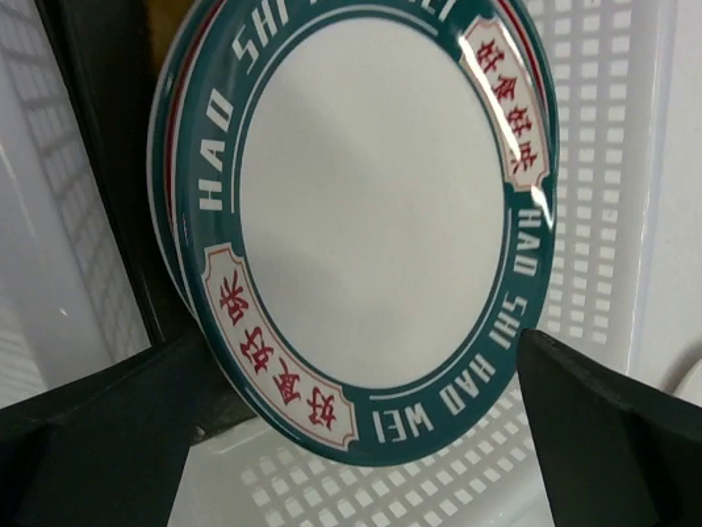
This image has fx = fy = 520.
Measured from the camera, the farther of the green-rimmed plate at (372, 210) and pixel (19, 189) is the green-rimmed plate at (372, 210).
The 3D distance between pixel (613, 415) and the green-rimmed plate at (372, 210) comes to one hundred thirty-two millimetres.
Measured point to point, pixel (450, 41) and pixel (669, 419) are one hundred sixty-four millimetres apart.
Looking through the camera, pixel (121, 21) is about one hundred sixty-nine millimetres away.
